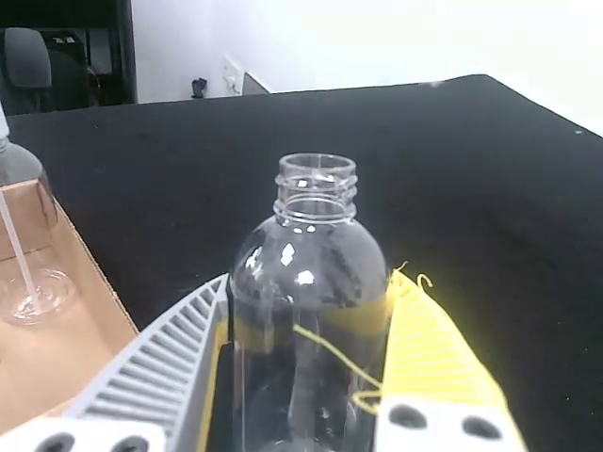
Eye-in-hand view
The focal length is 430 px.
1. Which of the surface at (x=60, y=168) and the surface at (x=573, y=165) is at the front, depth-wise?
The surface at (x=60, y=168).
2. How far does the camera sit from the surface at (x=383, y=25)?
Approx. 972 mm.
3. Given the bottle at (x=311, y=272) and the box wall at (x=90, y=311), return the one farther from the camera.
The box wall.
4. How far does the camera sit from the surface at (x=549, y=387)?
Approx. 281 mm.
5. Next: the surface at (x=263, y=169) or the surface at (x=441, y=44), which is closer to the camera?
The surface at (x=263, y=169).
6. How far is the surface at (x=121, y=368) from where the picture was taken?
Approx. 91 mm.
